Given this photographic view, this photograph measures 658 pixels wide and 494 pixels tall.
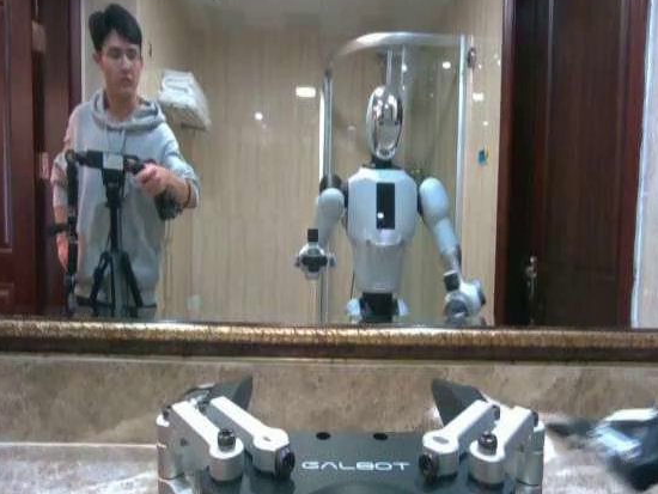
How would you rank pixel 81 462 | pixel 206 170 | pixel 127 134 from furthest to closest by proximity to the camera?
pixel 206 170 → pixel 127 134 → pixel 81 462

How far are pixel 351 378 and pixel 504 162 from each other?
1435 mm

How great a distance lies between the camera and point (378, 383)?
0.720 meters

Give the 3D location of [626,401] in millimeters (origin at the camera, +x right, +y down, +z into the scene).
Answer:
(578, 225, 745)

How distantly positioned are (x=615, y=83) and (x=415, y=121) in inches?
48.38

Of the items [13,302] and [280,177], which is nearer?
[13,302]

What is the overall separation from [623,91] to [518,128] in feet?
1.669

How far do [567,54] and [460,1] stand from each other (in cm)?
101.0

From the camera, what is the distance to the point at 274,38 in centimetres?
280.9

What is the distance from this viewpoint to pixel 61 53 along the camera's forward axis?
1.838m

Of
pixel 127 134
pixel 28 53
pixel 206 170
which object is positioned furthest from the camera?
pixel 206 170

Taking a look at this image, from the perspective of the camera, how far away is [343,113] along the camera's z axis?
8.864ft

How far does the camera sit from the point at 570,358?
0.739 meters

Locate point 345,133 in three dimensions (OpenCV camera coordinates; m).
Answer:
(0.123, -0.583, 2.684)

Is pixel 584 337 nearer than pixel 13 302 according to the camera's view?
Yes

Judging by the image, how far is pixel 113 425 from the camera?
2.387 ft

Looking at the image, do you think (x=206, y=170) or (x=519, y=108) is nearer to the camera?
(x=519, y=108)

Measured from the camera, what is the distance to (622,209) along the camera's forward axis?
131.3cm

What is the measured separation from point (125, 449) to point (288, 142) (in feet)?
7.263

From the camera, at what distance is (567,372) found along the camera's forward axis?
2.427 ft

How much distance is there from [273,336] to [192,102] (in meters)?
1.902

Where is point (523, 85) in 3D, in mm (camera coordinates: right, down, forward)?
(906, -560, 1808)

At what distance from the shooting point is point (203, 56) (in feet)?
9.106
